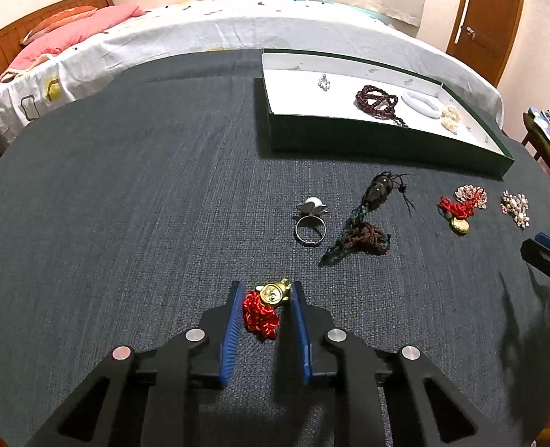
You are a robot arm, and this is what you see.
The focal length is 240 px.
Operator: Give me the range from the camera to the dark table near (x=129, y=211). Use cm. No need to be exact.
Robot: 15
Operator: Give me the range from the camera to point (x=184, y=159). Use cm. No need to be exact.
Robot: 18
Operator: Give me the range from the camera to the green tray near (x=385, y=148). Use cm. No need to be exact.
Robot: 19
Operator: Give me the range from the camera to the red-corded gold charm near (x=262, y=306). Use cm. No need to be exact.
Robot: 12
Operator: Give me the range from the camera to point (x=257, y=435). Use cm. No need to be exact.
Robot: 8
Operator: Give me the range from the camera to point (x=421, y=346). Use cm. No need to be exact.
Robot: 11
